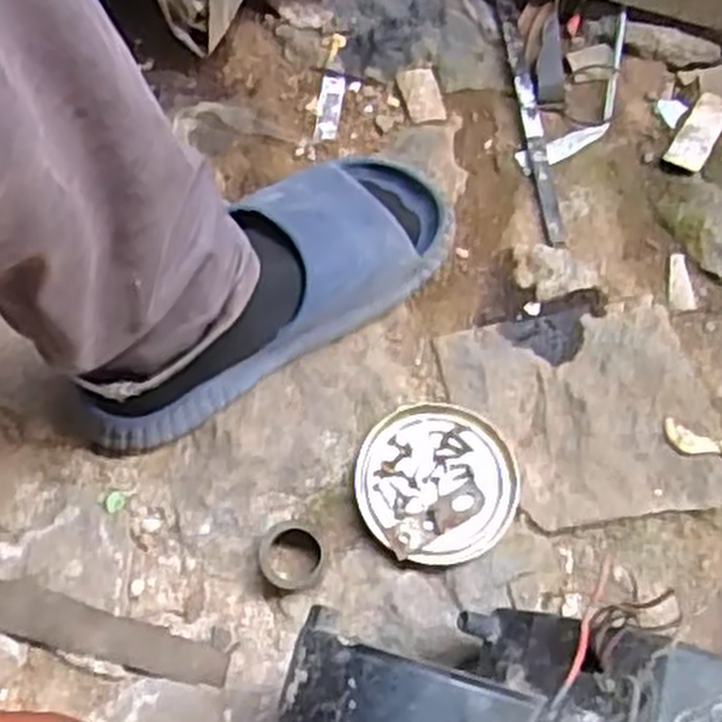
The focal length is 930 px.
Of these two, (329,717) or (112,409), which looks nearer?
(329,717)

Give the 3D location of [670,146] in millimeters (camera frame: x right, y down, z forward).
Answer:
(241, -167, 713)

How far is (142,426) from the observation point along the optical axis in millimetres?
587

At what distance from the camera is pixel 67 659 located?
22.98 inches

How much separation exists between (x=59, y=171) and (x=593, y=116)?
0.485 metres

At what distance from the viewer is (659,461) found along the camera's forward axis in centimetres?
62.5

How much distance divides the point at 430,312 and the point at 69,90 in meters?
0.362

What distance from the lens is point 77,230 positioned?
39.1 centimetres

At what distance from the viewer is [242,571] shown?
607 mm

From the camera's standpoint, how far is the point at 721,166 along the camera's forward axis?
2.308 feet

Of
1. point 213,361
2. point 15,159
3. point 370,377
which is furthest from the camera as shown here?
point 370,377

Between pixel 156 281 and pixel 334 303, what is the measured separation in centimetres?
16.5

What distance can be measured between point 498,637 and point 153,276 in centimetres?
27.9

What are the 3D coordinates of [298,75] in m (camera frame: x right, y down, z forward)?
(-0.050, -0.226, 0.719)

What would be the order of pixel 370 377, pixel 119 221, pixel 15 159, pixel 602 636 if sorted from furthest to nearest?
1. pixel 370 377
2. pixel 602 636
3. pixel 119 221
4. pixel 15 159

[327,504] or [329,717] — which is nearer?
[329,717]

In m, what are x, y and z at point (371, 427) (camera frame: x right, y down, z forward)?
(0.007, 0.044, 0.627)

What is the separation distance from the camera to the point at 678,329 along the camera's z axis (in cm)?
67.1

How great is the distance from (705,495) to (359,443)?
0.232 meters

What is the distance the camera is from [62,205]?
0.369m

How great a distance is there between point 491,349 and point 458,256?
78 millimetres

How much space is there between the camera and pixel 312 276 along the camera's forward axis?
0.574 meters

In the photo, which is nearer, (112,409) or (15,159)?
(15,159)
